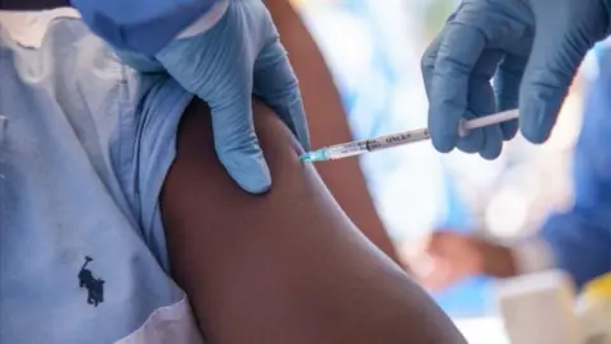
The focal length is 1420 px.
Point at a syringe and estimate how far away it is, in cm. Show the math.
Position in the image: (396, 140)
Edge pixels: (299, 158), (516, 115)
Size in pixels = √((516 − 299)² + (158 − 115)²) = 221 px
Physical size ≈ 13.9 cm
Depth = focal length × physical size / size in pixels = 1420 × 13.9 / 221 = 89.3 cm
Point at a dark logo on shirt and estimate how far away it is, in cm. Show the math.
Position in the image: (91, 284)
Edge pixels: (85, 256), (97, 306)
Size in pixels = √((97 − 85)² + (306 − 256)²) = 51 px
Physical size ≈ 3.0 cm
Depth = focal length × physical size / size in pixels = 1420 × 3.0 / 51 = 83.5 cm
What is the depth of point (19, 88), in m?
0.883
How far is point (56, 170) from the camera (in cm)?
85.5
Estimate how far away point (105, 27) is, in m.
0.795
